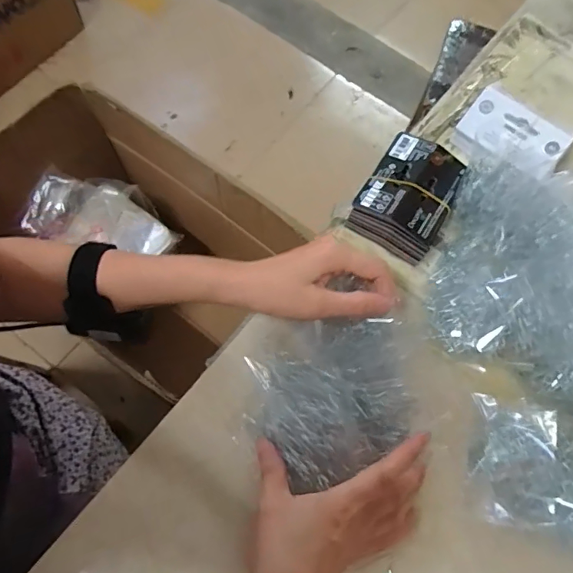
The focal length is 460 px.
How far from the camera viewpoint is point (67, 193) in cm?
90.0

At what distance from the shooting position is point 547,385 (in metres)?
0.372

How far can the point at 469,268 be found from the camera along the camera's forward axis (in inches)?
16.36

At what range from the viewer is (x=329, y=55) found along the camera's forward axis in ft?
4.891

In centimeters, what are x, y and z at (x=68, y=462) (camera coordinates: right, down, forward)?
(-23.6, 19.0, 50.2)

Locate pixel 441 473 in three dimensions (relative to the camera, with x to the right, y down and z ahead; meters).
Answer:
(0.124, 0.149, 0.370)

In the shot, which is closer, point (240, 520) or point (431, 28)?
point (240, 520)

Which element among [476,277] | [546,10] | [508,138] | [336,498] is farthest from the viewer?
[546,10]

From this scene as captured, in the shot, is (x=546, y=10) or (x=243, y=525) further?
(x=546, y=10)

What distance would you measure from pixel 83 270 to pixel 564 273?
0.402 m

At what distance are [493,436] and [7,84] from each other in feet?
4.972

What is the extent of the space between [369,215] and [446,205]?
7.2 cm

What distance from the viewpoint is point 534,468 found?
35.6cm

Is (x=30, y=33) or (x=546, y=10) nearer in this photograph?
(x=546, y=10)

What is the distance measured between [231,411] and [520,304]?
0.252m

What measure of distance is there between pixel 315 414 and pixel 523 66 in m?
0.475

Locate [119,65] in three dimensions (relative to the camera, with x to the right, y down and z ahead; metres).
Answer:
(-0.537, -0.710, 1.489)

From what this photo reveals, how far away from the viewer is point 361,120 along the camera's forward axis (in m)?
1.385

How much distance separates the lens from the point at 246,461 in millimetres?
363

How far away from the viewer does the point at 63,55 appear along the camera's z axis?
142.1 cm

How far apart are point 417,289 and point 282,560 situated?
9.91 inches

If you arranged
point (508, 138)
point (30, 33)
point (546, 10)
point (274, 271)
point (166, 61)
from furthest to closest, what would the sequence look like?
point (166, 61) > point (30, 33) > point (546, 10) > point (508, 138) > point (274, 271)

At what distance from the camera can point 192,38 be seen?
1538 millimetres
